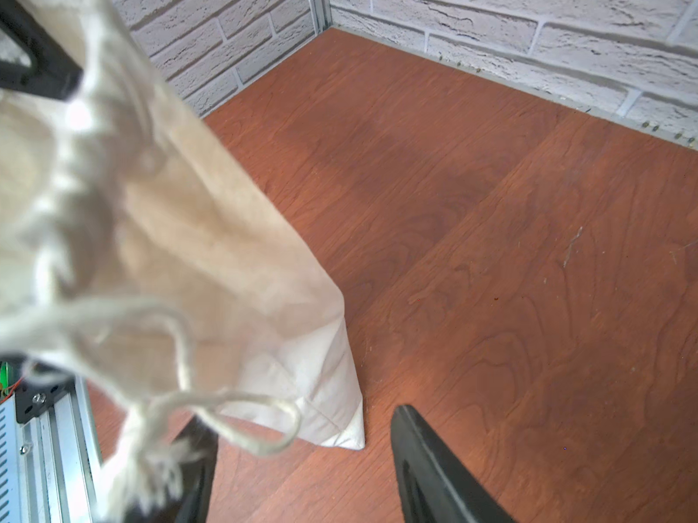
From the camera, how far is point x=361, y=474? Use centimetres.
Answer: 27
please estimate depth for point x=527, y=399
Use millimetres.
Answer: 286
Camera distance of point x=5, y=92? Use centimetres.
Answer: 10
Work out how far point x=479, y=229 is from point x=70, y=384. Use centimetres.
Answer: 54
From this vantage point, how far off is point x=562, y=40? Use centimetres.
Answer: 44
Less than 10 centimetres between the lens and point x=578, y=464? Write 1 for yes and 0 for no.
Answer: 0
